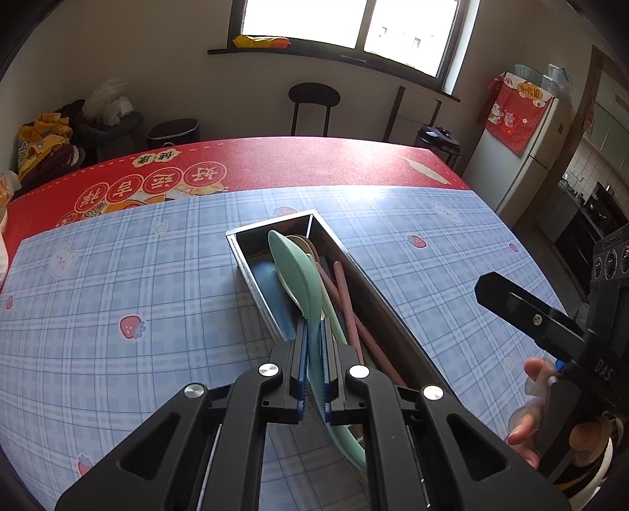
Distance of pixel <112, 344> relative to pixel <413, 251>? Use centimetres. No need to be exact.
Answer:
36 centimetres
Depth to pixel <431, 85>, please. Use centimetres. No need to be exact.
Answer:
114 centimetres
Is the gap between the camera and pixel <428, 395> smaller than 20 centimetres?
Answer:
Yep
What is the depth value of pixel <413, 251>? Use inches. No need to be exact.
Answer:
12 inches
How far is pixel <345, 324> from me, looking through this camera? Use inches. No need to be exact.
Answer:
8 inches
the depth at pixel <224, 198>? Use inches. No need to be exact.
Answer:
12 inches
